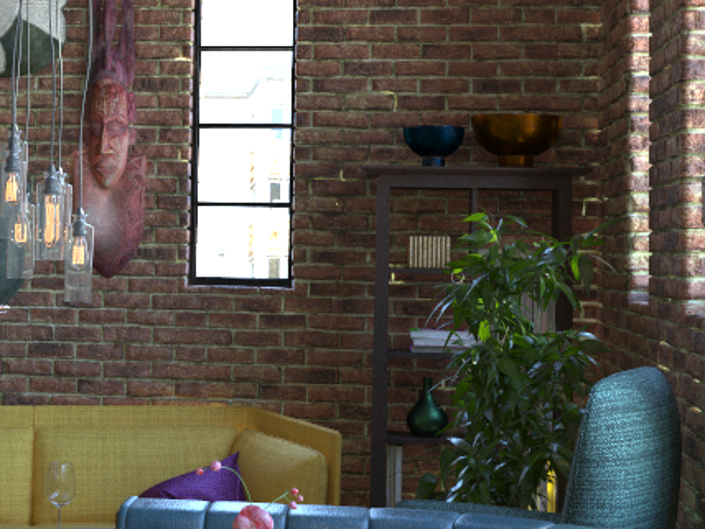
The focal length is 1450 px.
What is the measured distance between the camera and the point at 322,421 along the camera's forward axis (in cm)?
561

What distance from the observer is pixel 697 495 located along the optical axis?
3773 millimetres

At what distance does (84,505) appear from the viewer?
523cm

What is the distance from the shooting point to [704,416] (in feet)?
12.2

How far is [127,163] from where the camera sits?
5.55 meters

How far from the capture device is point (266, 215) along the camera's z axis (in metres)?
5.72

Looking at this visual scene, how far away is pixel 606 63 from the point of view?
5.32 meters

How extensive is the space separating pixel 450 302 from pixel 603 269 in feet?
4.00

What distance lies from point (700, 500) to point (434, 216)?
2079 mm

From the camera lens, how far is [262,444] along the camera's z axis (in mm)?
5224

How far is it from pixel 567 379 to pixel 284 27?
1941 mm

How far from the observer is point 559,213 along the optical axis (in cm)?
522

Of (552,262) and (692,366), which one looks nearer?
(692,366)

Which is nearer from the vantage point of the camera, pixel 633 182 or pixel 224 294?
pixel 633 182

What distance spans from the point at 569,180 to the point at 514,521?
2353 mm

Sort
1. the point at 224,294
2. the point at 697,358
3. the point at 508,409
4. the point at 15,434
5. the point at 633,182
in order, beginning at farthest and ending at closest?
the point at 224,294
the point at 15,434
the point at 633,182
the point at 508,409
the point at 697,358

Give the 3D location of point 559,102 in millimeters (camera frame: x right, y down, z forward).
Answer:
(776, -613, 5561)

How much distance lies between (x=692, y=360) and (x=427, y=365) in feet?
6.13

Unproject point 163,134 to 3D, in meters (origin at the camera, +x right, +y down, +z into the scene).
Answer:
(-0.74, -0.51, 5.61)

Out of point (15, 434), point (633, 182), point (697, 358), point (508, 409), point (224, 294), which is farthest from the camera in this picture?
point (224, 294)

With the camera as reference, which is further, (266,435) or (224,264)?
(224,264)

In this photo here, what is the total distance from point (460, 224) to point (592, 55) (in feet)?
2.66

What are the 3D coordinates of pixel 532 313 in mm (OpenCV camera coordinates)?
(638, 172, 5291)
